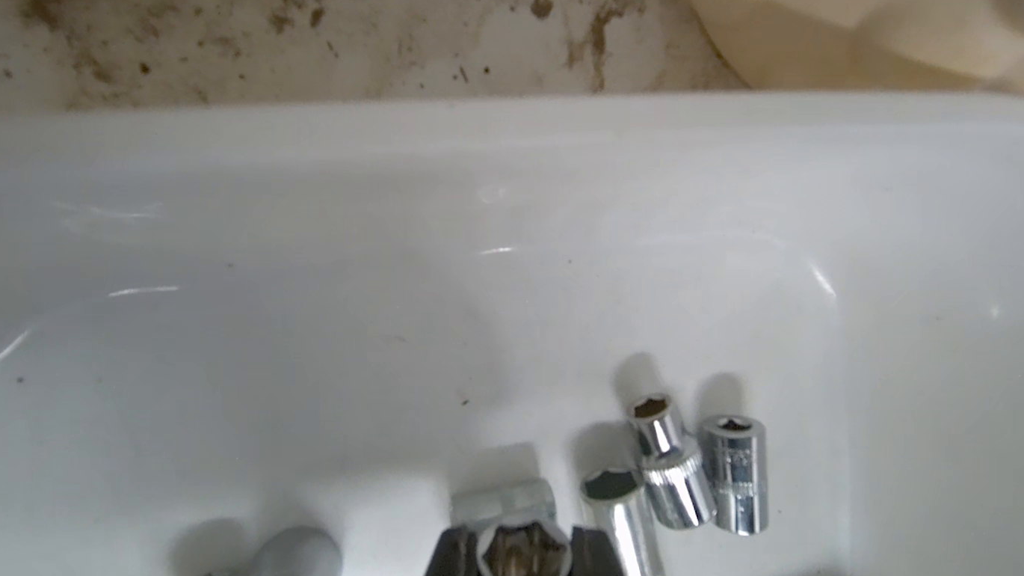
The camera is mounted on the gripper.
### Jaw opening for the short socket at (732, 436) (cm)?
About 1.5 centimetres.

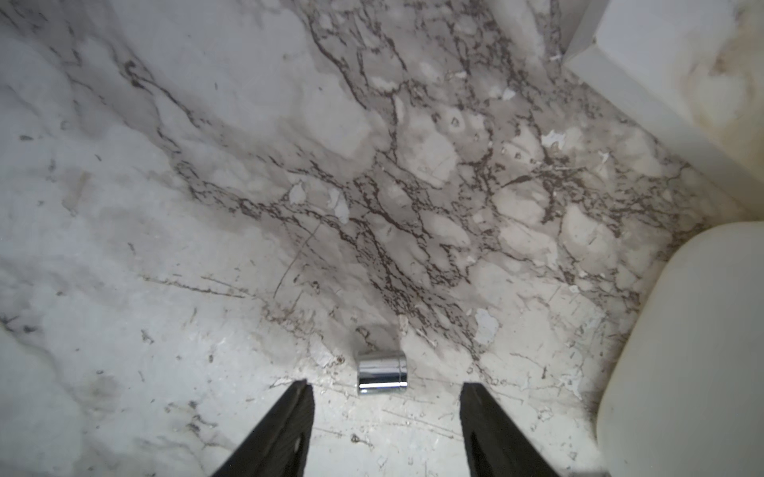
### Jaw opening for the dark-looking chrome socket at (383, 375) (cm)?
About 2.0 centimetres.

